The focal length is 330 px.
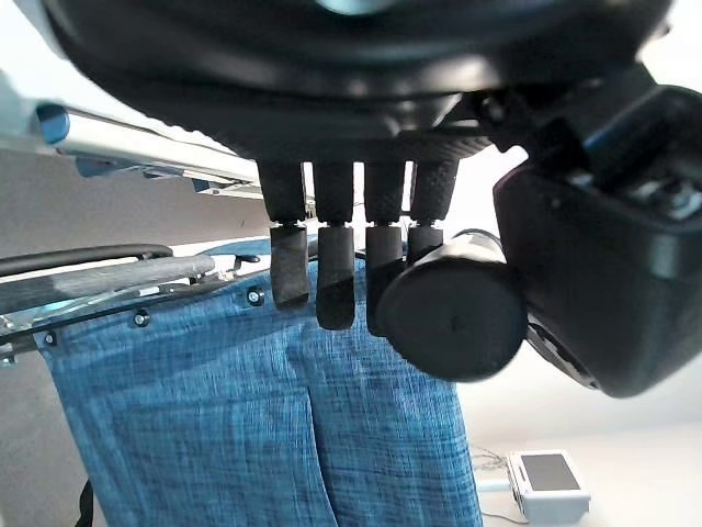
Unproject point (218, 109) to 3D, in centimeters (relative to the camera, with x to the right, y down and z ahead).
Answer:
(-2.9, -3.3, 6.6)

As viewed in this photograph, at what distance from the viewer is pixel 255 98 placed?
0.06 meters

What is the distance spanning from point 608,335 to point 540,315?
0.048 ft

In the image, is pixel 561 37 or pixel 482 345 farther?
pixel 482 345

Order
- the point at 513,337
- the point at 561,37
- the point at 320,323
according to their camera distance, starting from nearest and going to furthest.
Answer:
1. the point at 561,37
2. the point at 513,337
3. the point at 320,323

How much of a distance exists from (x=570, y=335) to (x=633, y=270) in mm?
21

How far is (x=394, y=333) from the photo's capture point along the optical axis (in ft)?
0.29

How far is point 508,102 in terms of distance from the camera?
0.228 feet

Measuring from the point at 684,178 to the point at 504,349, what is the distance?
4.7 centimetres

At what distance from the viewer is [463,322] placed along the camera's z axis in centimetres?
8.2

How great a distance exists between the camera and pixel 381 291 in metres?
0.13

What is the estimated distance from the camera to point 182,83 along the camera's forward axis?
0.06 m

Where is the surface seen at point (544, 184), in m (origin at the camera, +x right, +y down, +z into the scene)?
(0.036, -0.018, 0.067)

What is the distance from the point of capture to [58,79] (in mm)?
194

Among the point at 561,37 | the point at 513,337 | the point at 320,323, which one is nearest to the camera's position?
the point at 561,37

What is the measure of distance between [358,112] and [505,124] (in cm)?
3.2

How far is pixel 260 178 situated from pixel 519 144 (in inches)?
3.55

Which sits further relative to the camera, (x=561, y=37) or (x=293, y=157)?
(x=293, y=157)

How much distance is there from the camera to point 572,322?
74mm

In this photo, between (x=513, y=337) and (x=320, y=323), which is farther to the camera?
(x=320, y=323)

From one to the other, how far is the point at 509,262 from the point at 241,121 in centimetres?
6.8

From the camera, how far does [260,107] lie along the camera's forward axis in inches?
2.58

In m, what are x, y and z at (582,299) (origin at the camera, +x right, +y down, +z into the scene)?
(0.045, 0.005, 0.069)
